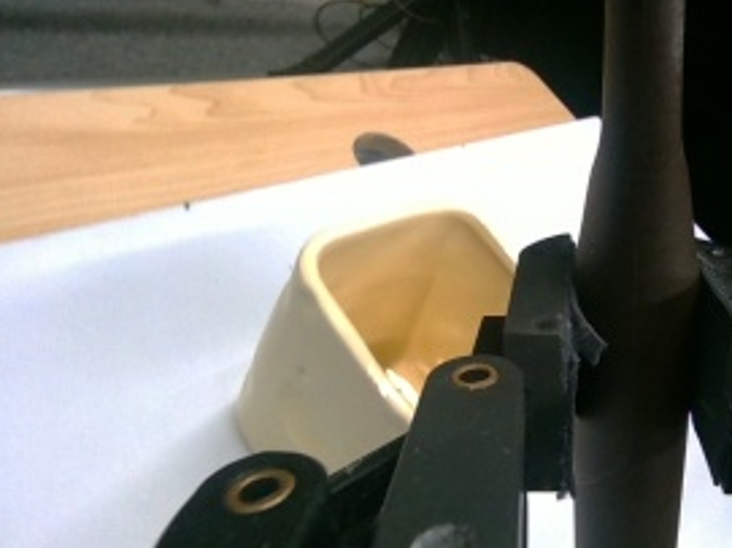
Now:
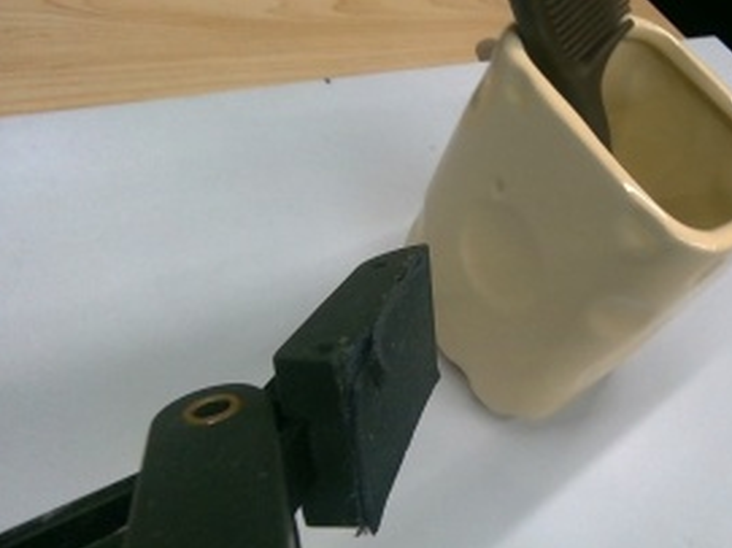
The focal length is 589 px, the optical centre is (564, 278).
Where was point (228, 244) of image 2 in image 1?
[65, 391]
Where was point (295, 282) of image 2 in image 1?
[133, 423]
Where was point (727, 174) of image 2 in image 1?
hidden
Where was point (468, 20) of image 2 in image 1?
[348, 114]
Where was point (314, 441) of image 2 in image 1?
on the gripper
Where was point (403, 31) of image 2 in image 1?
[279, 131]
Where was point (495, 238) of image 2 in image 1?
[301, 409]
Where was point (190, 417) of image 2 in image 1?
on the gripper
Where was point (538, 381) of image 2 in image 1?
hidden
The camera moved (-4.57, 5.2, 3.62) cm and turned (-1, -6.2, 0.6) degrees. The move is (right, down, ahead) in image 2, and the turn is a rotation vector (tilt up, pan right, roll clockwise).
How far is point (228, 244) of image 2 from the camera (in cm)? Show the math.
Same point in image 1: (65, 391)
Lens distortion: small
Without the rotation = (65, 391) rotated by (1, 6.2, -0.6) degrees = (168, 376)
Shift in y = 376 − 244 = 132 px
Pixels from centre = 376 − 278 = 98 px
Depth = (focal length × move down − pixels from centre × move ahead) ÷ shift = (589 × 5.2 − 98 × 3.62) ÷ 132 = (3062.8 − 354.76) ÷ 132 = 2708.04 ÷ 132 = 20.5 cm
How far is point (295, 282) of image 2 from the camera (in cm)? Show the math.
Same point in image 1: (133, 423)
Lens distortion: small
Without the rotation = (133, 423) rotated by (1, 6.2, -0.6) degrees = (227, 407)
Shift in y = 407 − 282 = 125 px
Pixels from centre = 407 − 278 = 129 px
Depth = (focal length × move down − pixels from centre × move ahead) ÷ shift = (589 × 5.2 − 129 × 3.62) ÷ 125 = (3062.8 − 466.98) ÷ 125 = 2595.82 ÷ 125 = 20.8 cm
